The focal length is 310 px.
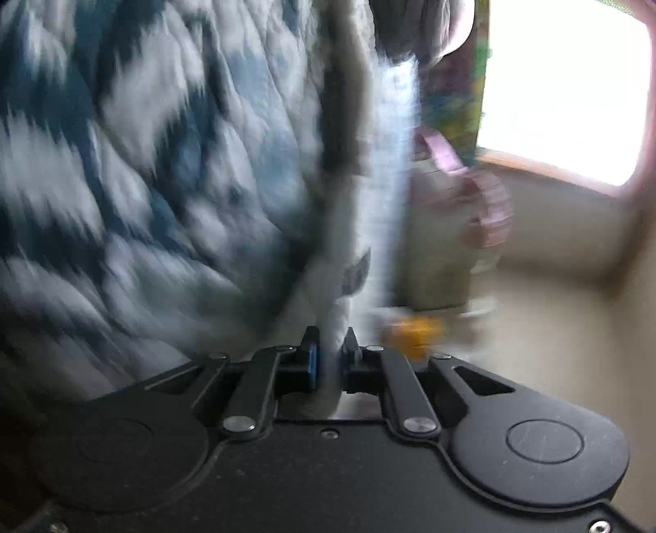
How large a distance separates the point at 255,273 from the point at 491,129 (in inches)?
79.58

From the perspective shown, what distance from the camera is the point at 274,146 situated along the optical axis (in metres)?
0.123

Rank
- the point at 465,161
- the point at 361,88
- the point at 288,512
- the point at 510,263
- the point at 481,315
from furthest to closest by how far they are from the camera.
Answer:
the point at 510,263, the point at 465,161, the point at 481,315, the point at 361,88, the point at 288,512

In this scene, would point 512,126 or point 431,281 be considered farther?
point 512,126

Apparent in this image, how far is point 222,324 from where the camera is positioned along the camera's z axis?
4.60 inches

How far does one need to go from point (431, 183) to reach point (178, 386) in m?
1.128

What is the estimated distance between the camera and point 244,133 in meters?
0.099

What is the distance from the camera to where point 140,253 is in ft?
0.231

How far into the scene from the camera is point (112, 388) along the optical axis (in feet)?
0.217

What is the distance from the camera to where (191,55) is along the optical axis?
0.064 meters

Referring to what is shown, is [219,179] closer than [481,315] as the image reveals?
Yes

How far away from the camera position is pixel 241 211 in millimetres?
110

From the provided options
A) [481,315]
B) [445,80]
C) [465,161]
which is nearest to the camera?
[481,315]

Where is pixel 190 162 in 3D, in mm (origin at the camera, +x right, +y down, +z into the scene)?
(-40, -29, 78)

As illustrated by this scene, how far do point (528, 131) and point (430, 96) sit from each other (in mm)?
706

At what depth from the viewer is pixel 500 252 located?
6.654ft

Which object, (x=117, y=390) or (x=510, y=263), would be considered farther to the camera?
(x=510, y=263)

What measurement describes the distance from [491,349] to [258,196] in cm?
182.1

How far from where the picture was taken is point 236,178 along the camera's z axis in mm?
101

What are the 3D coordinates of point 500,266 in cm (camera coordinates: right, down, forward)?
(131.2, 2.5, 207.8)

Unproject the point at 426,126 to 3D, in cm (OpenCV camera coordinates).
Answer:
(58.4, -82.5, 164.8)

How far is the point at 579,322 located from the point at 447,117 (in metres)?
1.676
